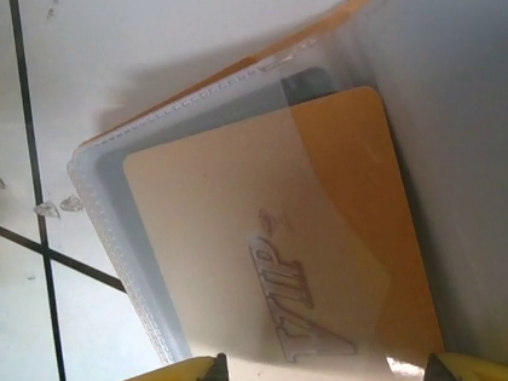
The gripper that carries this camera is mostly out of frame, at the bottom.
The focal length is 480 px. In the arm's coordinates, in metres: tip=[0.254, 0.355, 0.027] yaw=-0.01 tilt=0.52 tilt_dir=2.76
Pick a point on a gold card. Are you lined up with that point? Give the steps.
Gold card: pixel (276, 213)
Where the gripper would land: (341, 363)
Error right in the picture ≈ -0.013 m
Error up in the picture ≈ 0.031 m
Picture right, in the arm's axes = (cos(yaw), sin(yaw)) = (cos(-0.01), sin(-0.01)) = (1.000, -0.010)
Picture up, in the arm's axes = (-sin(yaw), cos(yaw)) = (0.010, 1.000)
Move = error right × picture right + error up × picture up = -0.013 × (1.000, -0.010) + 0.031 × (0.010, 1.000) = (-0.013, 0.031) m
New position = tip + move = (0.254, 0.355) + (-0.013, 0.031) = (0.241, 0.386) m
Length of the move = √((-0.013)² + 0.031²) = 0.034 m
Lined up (within 0.02 m)? 0.034 ≥ 0.02, so no
